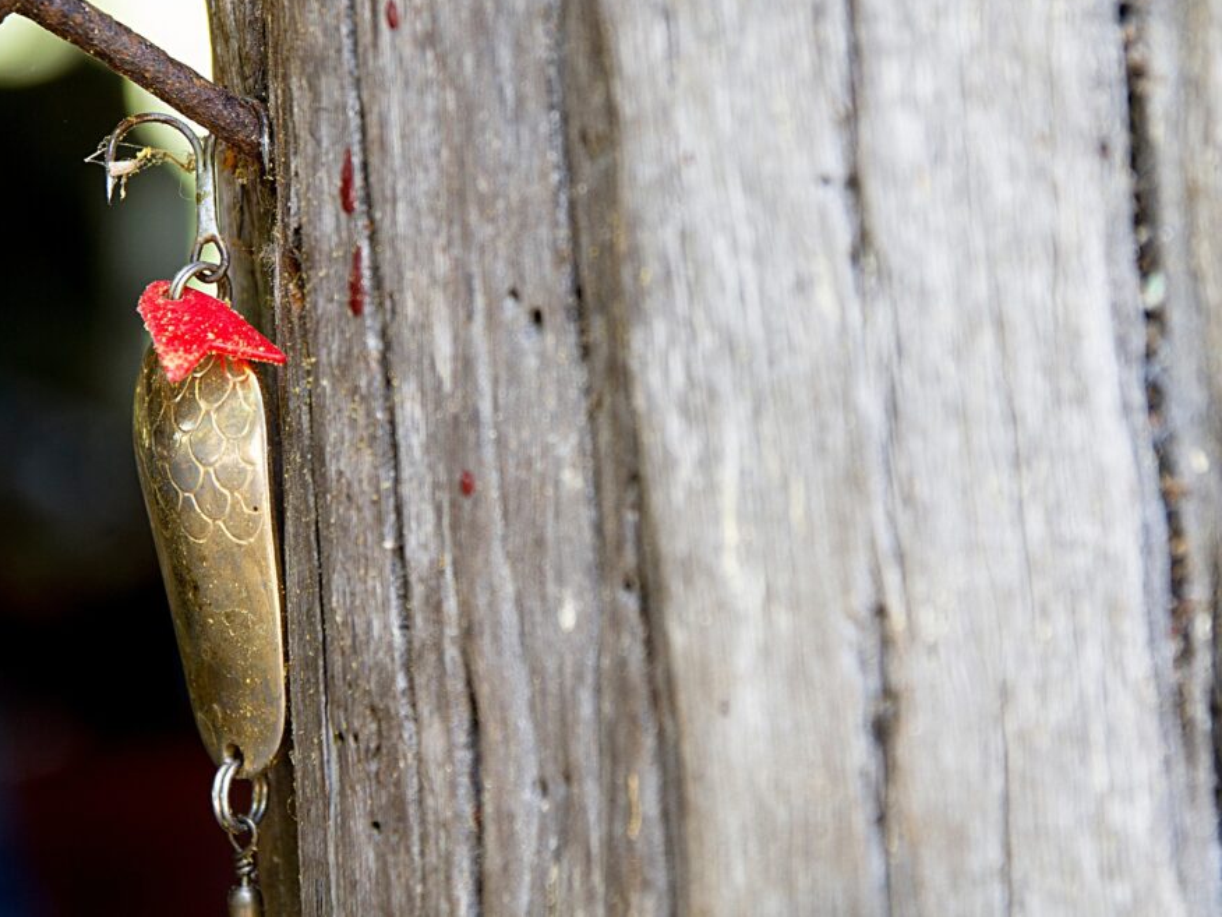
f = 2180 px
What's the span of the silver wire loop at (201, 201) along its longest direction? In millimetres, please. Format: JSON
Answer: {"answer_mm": 22}
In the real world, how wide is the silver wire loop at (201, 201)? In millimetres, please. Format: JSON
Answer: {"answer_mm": 11}
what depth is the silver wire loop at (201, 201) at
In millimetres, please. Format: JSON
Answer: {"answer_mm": 235}
